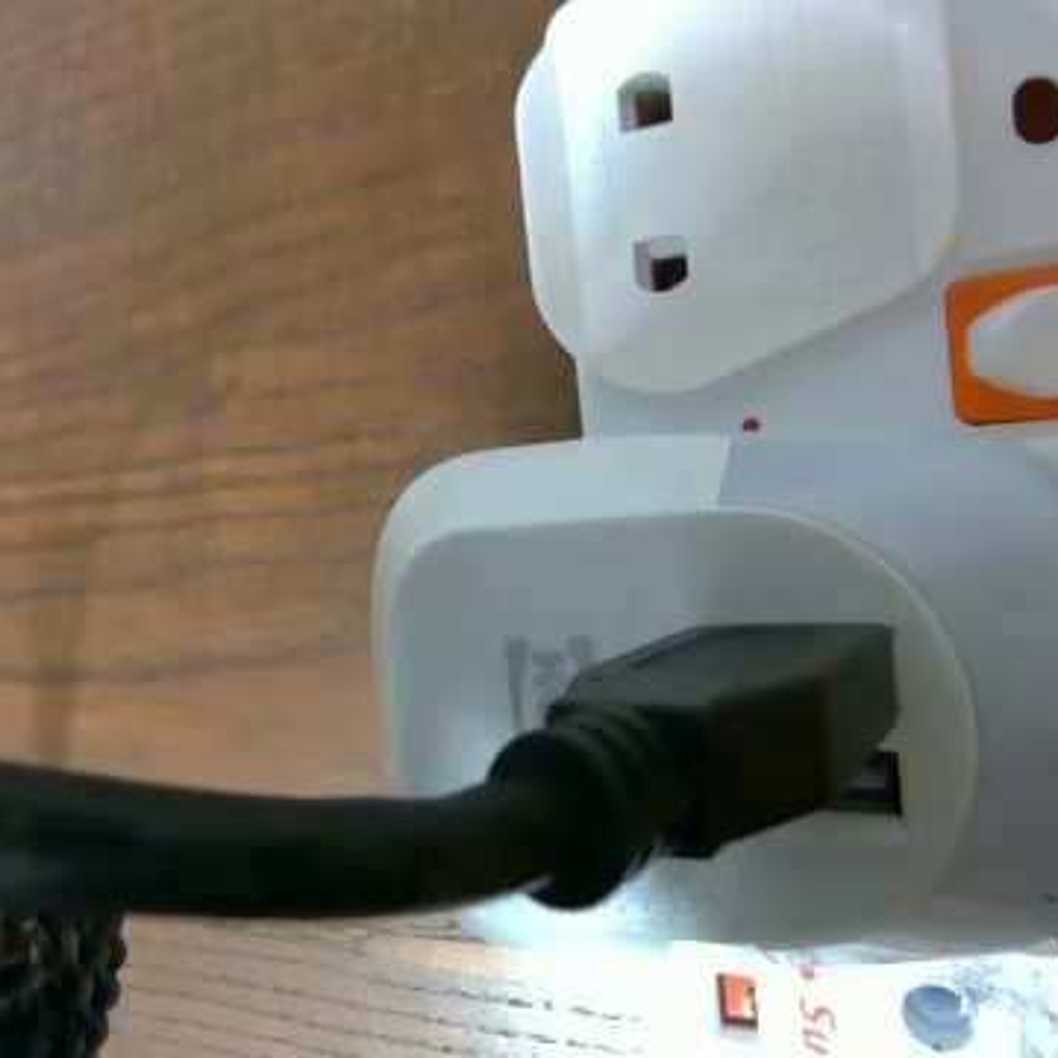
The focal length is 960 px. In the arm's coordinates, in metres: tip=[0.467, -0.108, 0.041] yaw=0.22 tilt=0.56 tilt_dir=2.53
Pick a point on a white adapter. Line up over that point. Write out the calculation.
White adapter: at (853, 186)
Spot straight below the gripper: (544, 874)
Offset right in the picture ≈ 0.028 m
Offset up in the picture ≈ 0.069 m
Picture right, in the arm's axes = (cos(yaw), sin(yaw)) = (cos(0.22), sin(0.22)) = (0.976, 0.218)
Picture up, in the arm's axes = (-sin(yaw), cos(yaw)) = (-0.218, 0.976)
Move = offset right × picture right + offset up × picture up = 0.028 × (0.976, 0.218) + 0.069 × (-0.218, 0.976) = (0.012, 0.073) m
Target = tip + move = (0.467, -0.108) + (0.012, 0.073) = (0.479, -0.035) m
Length of the move = √(0.012² + 0.073²) = 0.074 m
Lined up before moving (within 0.02 m)? 0.074 ≥ 0.02, so no
